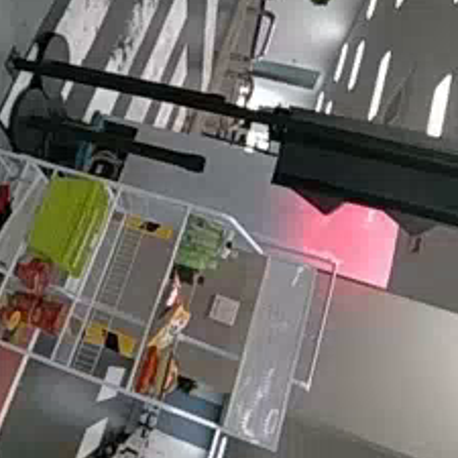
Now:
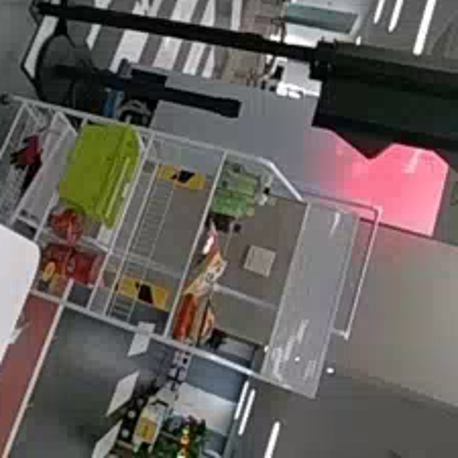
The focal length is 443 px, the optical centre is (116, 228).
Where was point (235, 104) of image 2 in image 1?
[200, 160]
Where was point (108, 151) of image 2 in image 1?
[77, 202]
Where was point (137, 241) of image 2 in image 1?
[104, 290]
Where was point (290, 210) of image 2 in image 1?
[251, 263]
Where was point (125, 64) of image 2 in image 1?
[98, 115]
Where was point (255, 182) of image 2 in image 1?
[218, 236]
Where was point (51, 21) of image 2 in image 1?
[27, 76]
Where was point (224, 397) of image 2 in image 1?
[196, 445]
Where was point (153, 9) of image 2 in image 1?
[127, 64]
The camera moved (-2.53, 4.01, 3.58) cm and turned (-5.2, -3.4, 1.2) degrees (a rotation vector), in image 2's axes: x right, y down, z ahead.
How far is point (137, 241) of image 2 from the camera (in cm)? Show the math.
Same point in image 1: (104, 290)
Lens distortion: small
Corrected for the turn = (104, 290) rotated by (5.2, 3.4, -1.2) degrees = (131, 249)
Disparity in y = 249 - 241 = 8 px, too small to triangulate
Depth ≈ 232.6 cm
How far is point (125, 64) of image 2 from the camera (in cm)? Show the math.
Same point in image 1: (98, 115)
Lens distortion: small
Corrected for the turn = (98, 115) rotated by (5.2, 3.4, -1.2) degrees = (121, 71)
Disparity in y = 71 - 64 = 7 px, too small to triangulate
Depth ≈ 256.7 cm
